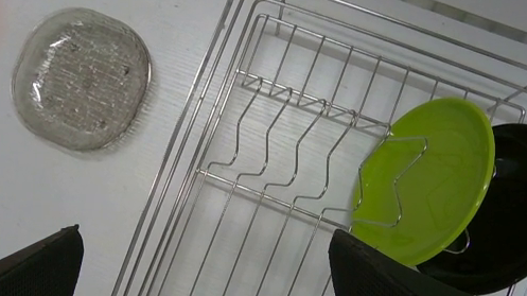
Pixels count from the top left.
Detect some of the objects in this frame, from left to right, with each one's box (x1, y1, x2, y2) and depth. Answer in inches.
1. clear plastic dish: [13, 8, 151, 151], 17.8 in
2. green plate: [351, 98, 494, 265], 13.3 in

